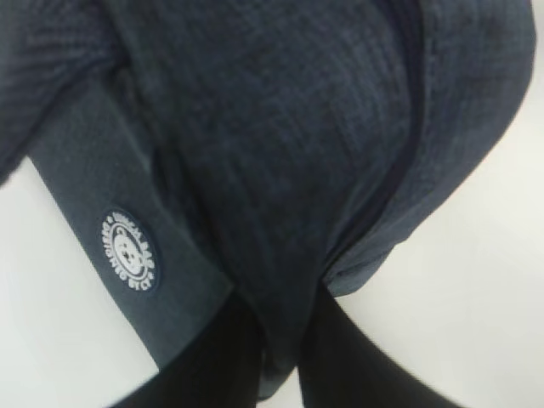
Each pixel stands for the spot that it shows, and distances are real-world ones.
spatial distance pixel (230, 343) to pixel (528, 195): 28.5 cm
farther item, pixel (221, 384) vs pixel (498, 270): Pixel (498, 270)
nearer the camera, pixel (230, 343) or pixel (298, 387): Pixel (230, 343)
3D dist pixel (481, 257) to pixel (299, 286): 22.4 cm
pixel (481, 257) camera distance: 27.6 cm
